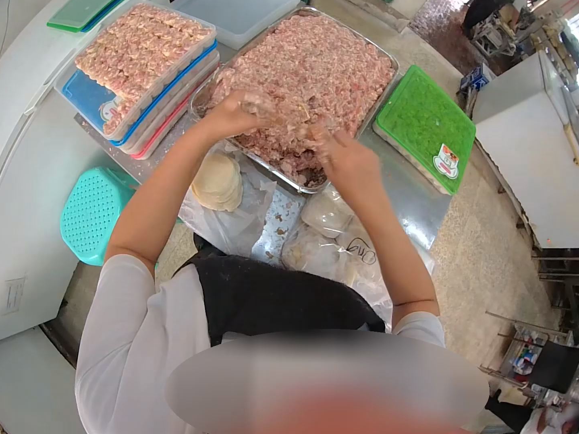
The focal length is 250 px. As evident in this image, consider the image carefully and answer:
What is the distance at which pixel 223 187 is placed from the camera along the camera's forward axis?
446mm

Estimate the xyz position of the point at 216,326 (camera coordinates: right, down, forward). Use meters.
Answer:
(-0.065, 0.097, 0.198)

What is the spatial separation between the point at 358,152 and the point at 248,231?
0.28 metres

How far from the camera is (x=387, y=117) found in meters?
0.55

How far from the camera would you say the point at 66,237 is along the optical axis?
2.075 ft

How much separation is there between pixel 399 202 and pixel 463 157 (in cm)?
27.3

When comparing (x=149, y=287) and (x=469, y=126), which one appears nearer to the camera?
(x=149, y=287)

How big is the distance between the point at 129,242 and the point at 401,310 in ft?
1.39

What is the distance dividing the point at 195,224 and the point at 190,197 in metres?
0.06

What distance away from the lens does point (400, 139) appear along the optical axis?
54.6 cm

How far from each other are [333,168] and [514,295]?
2666 millimetres

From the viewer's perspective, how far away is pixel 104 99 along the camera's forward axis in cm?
35.7

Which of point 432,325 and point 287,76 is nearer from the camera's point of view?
point 432,325

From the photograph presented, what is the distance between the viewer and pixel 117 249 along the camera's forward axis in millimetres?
269

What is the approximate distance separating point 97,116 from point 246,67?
333mm

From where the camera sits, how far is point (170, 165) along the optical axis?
0.935ft

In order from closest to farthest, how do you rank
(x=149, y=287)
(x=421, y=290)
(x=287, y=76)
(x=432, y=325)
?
(x=149, y=287), (x=432, y=325), (x=421, y=290), (x=287, y=76)

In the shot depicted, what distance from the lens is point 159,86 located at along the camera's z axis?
0.36 meters

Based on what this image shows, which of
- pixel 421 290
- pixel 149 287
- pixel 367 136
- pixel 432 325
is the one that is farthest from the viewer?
pixel 367 136

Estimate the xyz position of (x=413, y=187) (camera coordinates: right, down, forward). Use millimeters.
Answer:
(313, -74, 570)

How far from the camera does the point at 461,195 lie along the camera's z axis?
1524 mm

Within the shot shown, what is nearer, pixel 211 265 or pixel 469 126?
pixel 211 265

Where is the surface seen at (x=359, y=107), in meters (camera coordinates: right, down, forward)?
(0.151, -0.237, 0.489)
